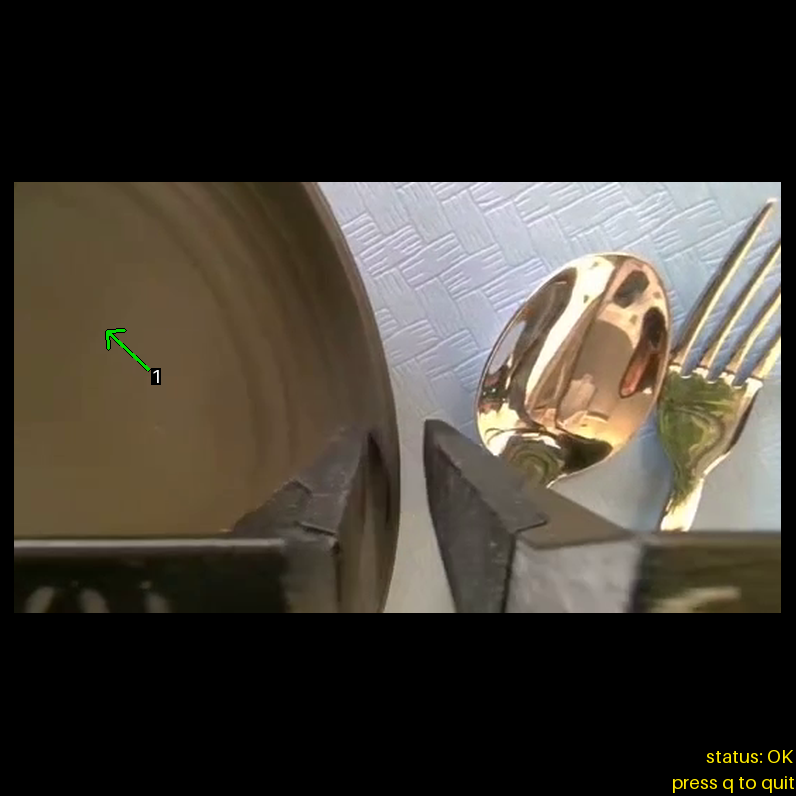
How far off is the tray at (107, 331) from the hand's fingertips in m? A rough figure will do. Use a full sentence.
Right now, the tray at (107, 331) is 0.09 metres from the gripper tips.

